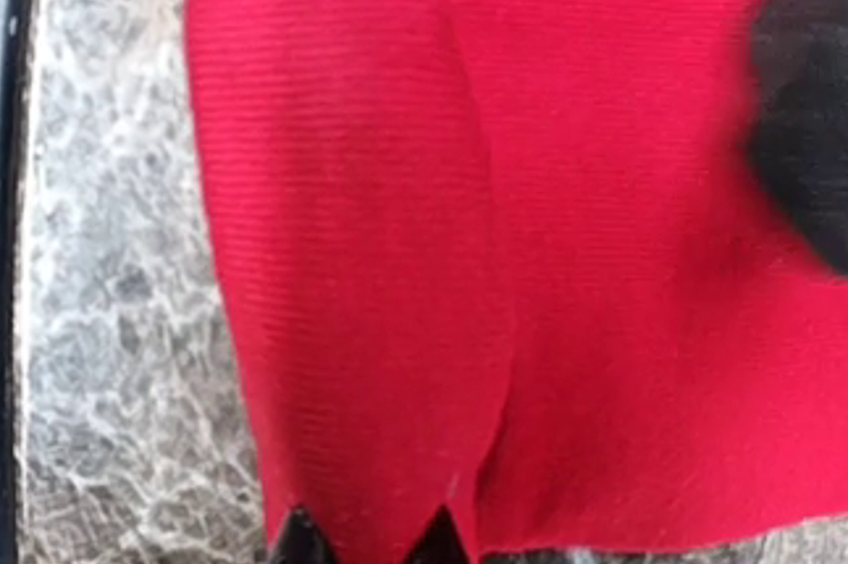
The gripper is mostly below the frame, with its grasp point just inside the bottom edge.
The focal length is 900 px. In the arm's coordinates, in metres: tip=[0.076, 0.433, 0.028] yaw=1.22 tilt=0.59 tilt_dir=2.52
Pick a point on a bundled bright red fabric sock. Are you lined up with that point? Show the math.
Bundled bright red fabric sock: pixel (526, 305)
Where the gripper would land: (341, 496)
Error right in the image ≈ 0.020 m
Error up in the image ≈ 0.022 m
Image right, in the arm's axes = (cos(yaw), sin(yaw)) = (cos(1.22), sin(1.22)) = (0.344, 0.939)
Image up, in the arm's axes = (-sin(yaw), cos(yaw)) = (-0.939, 0.344)
Move = error right × image right + error up × image up = 0.020 × (0.344, 0.939) + 0.022 × (-0.939, 0.344) = (-0.014, 0.026) m
Goal = tip + move = (0.076, 0.433) + (-0.014, 0.026) = (0.062, 0.459) m
Length of the move = √((-0.014)² + 0.026²) = 0.030 m
Lined up (within 0.02 m)? 0.030 ≥ 0.02, so no
